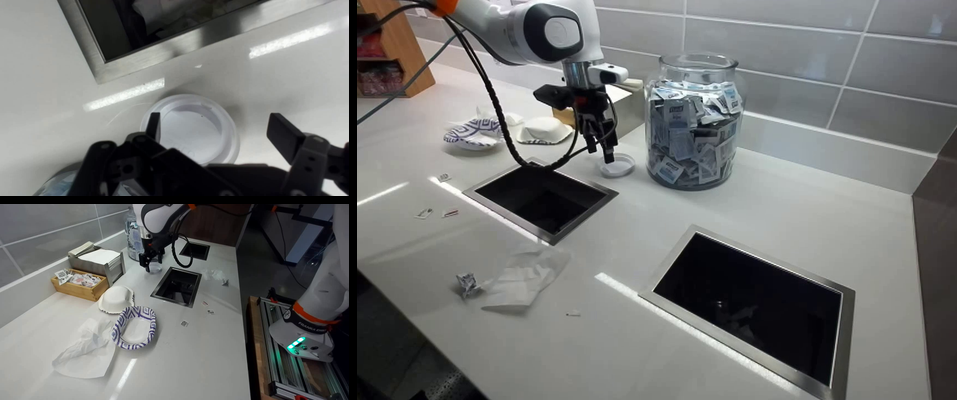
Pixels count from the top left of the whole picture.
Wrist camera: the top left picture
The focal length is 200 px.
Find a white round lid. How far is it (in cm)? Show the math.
Location: (190, 133)
Opposite edges: (152, 106), (239, 148)
Size in the image = sqrt((239 - 152)**2 + (148 - 106)**2) = 97 px
Physical size ~ 9.2 cm
Depth = focal length * physical size / size in the image = 200 * 9.2 / 97 = 19.0 cm
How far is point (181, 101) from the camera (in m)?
0.186
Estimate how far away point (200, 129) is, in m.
0.198
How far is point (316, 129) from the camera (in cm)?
18.0
